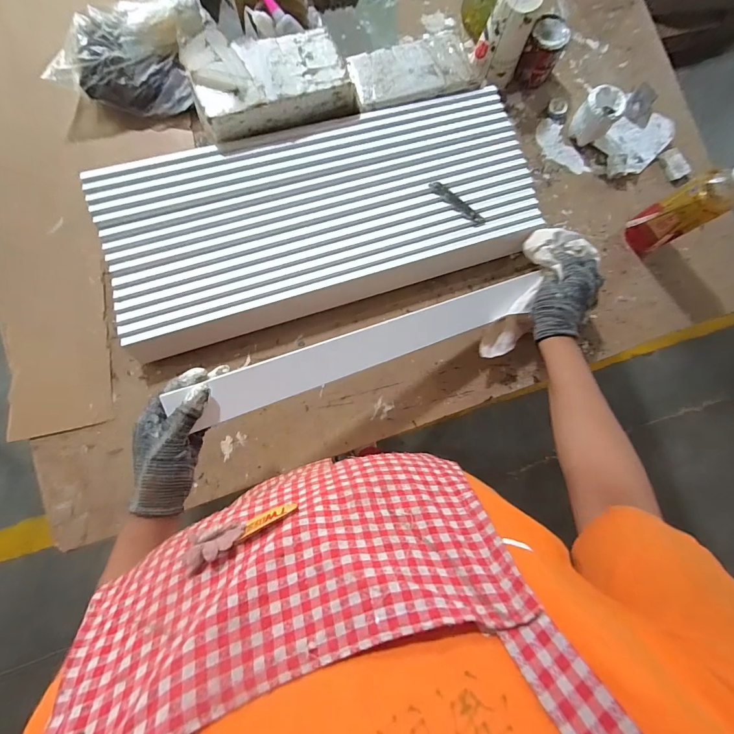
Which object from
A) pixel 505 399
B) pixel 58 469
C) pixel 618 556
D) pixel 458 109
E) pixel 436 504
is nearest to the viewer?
pixel 436 504

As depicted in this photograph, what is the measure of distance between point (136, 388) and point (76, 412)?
3.32 inches

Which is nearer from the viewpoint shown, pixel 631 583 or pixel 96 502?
pixel 631 583

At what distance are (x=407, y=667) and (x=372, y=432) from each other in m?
0.416

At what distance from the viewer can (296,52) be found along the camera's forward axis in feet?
1.820

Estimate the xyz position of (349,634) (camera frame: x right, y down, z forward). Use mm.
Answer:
(-8, 120, 167)

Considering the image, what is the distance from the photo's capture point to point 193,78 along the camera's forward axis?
1.752ft

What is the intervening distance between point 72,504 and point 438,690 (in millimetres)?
576

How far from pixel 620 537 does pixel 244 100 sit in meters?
0.681

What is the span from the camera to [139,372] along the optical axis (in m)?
0.552

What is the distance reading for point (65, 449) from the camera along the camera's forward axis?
52.3 cm

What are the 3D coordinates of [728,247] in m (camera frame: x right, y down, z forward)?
(0.634, -0.210, 0.653)

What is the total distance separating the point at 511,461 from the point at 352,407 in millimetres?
1204

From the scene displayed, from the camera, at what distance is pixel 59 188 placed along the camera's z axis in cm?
57.6

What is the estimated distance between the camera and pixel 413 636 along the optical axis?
16.2cm

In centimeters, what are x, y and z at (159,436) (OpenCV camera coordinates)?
(-21.4, 7.2, 38.4)

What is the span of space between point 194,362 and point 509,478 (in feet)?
4.604

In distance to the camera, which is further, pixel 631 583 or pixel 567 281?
pixel 567 281

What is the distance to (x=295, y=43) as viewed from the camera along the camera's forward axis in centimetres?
55.9

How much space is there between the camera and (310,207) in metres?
0.592

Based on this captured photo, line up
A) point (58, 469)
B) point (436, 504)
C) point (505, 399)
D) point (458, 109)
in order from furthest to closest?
point (505, 399)
point (458, 109)
point (58, 469)
point (436, 504)

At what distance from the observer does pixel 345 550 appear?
19.5 cm
